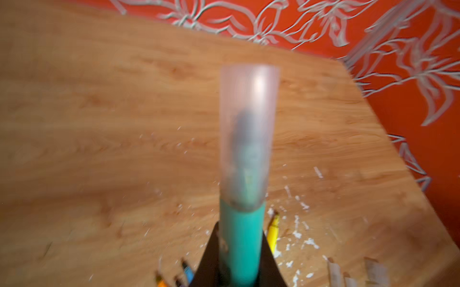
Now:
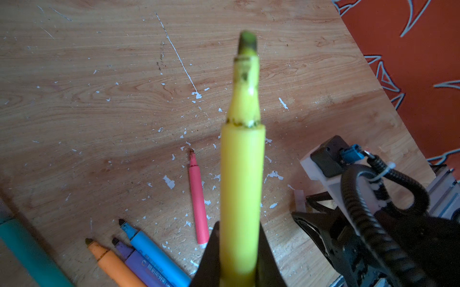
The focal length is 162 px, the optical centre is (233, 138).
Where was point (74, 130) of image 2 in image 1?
[159, 174]
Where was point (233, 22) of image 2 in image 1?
[279, 98]
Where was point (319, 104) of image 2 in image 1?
[350, 178]
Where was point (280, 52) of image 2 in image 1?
[316, 126]
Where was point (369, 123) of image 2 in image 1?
[397, 203]
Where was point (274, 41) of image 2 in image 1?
[311, 116]
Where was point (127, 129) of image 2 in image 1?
[195, 178]
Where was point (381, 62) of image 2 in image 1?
[404, 143]
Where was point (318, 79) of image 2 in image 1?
[348, 153]
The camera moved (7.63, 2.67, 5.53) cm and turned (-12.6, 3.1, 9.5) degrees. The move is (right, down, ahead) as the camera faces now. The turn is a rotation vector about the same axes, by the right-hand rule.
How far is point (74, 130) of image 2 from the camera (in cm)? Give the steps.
Match in image 1: (159, 174)
Lens distortion: small
With the camera's turn undone = (159, 174) rotated by (12.6, -3.1, -9.5) degrees = (155, 151)
Shift in x = 155 - 74 = 81 px
Pixels from centre = 155 - 233 = -78 px
Depth = (focal length * move right - pixels from centre * move ahead) / shift = (162 * 7.63 - (-78) * 5.53) / 81 = (1236.06 - (-431.34)) / 81 = 1667.4 / 81 = 20.6 cm
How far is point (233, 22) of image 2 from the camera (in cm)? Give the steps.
Match in image 1: (279, 98)
Lens distortion: small, but non-square pixels can throw off triangulation
Estimated depth ~ 36.0 cm
